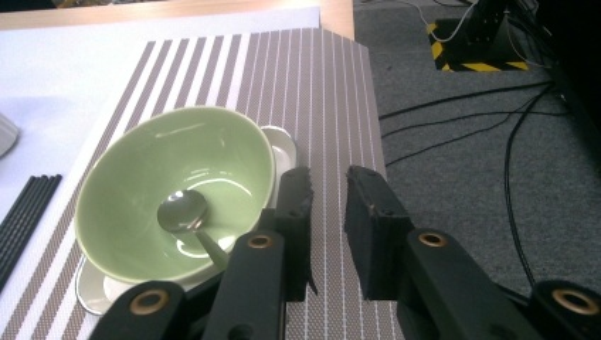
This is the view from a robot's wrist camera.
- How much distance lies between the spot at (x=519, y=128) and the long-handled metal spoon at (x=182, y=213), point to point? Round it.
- I'd say 1.20 m.
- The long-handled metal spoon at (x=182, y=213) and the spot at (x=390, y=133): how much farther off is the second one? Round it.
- Close to 0.89 m.
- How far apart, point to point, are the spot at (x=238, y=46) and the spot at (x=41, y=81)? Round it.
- ~0.24 m
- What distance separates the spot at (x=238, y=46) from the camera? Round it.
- Roughly 0.37 m.
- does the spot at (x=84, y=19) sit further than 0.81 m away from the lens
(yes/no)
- No.
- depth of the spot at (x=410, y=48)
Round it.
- Somewhere near 1.35 m.
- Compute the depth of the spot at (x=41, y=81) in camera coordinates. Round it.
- Somewhere near 0.37 m.
